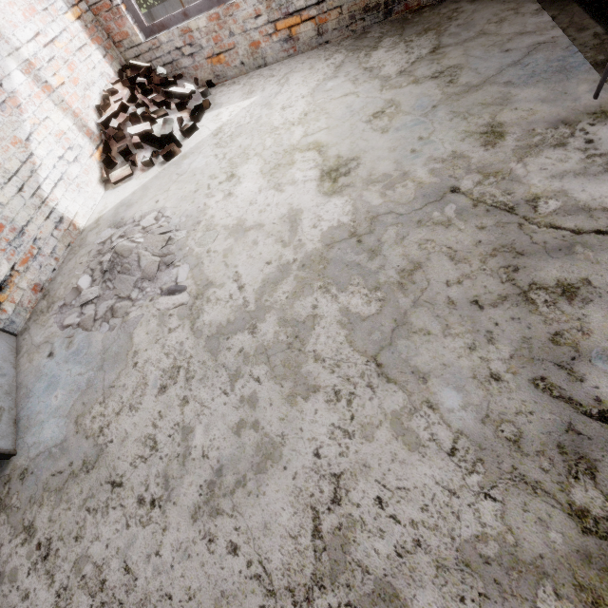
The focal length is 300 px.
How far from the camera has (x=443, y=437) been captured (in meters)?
1.31

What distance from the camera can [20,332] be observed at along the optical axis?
271 centimetres

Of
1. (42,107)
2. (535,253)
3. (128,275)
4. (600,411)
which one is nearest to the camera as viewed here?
(600,411)

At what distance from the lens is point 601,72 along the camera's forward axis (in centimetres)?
210

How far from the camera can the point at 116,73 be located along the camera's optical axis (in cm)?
398

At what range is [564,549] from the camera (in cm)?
104

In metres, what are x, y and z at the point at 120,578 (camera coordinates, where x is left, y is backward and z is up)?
(0.87, -1.43, -1.29)

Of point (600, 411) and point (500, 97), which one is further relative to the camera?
point (500, 97)

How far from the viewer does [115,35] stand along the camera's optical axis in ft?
12.8

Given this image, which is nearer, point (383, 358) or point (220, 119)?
point (383, 358)

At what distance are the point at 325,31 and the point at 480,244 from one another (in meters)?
3.65

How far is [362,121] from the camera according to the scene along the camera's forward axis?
2.71 metres

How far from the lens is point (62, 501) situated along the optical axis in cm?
173

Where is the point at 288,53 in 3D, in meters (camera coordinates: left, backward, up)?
(0.20, -3.92, 3.22)

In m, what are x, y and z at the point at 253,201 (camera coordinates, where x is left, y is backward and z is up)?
(0.44, -2.61, 0.88)

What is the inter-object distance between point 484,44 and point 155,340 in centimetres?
375

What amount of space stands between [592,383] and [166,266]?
2.72 m

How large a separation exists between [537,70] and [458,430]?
2767 millimetres

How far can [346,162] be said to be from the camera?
248cm

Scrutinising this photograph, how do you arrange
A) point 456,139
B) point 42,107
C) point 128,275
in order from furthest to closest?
point 42,107, point 128,275, point 456,139

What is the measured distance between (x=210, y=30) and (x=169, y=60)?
28.5 inches

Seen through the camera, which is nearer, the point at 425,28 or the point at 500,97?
the point at 500,97

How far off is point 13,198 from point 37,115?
0.95 m
